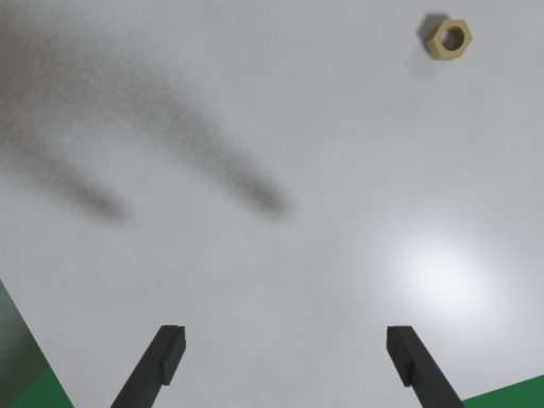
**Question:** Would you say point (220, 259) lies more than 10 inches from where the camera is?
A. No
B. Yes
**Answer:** A. No

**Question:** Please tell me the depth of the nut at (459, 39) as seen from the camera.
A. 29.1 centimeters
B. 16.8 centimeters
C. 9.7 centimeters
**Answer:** B. 16.8 centimeters

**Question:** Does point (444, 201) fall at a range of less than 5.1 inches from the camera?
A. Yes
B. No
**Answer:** B. No

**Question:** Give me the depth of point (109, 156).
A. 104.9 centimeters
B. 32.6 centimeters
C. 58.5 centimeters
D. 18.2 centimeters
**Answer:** D. 18.2 centimeters

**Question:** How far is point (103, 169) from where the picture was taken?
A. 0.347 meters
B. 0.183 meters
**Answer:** B. 0.183 meters

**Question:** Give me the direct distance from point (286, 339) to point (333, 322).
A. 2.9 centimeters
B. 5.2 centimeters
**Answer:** A. 2.9 centimeters

